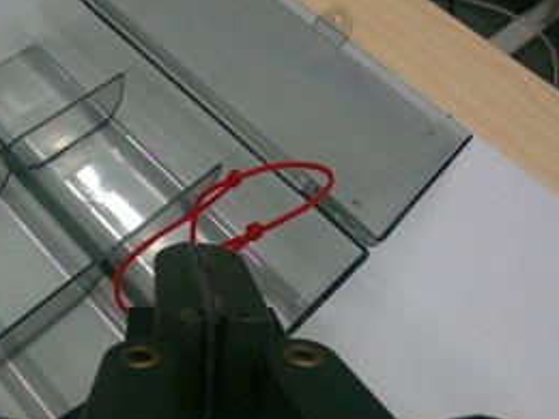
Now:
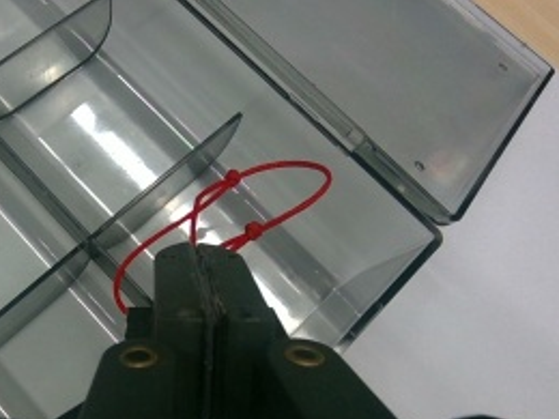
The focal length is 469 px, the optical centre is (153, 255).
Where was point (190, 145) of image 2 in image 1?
[181, 187]
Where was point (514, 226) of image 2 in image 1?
[443, 255]
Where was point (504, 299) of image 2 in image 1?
[436, 312]
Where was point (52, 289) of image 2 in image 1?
[72, 296]
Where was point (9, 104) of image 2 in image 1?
[43, 155]
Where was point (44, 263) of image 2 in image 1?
[65, 276]
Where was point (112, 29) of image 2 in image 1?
[123, 101]
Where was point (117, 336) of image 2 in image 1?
[123, 335]
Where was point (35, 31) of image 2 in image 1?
[64, 103]
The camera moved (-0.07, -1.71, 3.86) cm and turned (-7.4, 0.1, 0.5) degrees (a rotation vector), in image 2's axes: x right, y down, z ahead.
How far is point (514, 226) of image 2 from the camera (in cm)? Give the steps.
In image 1: (443, 255)
Lens distortion: small
With the camera's turn undone = (443, 255) rotated by (7.4, -0.1, -0.5) degrees = (444, 192)
Disparity in x = 444 - 514 = -70 px
Pixels from centre = 444 - 153 = 291 px
Depth = (focal length * move right - pixels from centre * move ahead) / disparity = (469 * (-0.07) - 291 * 3.86) / (-70) = (-32.83 - 1123.26) / (-70) = -1156.09 / (-70) = 16.5 cm
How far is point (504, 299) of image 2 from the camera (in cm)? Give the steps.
In image 1: (436, 312)
Lens distortion: small
With the camera's turn undone = (436, 312) rotated by (7.4, -0.1, -0.5) degrees = (433, 249)
Disparity in x = 433 - 504 = -71 px
Pixels from centre = 433 - 153 = 280 px
Depth = (focal length * move right - pixels from centre * move ahead) / disparity = (469 * (-0.07) - 280 * 3.86) / (-71) = (-32.83 - 1080.8) / (-71) = -1113.63 / (-71) = 15.7 cm
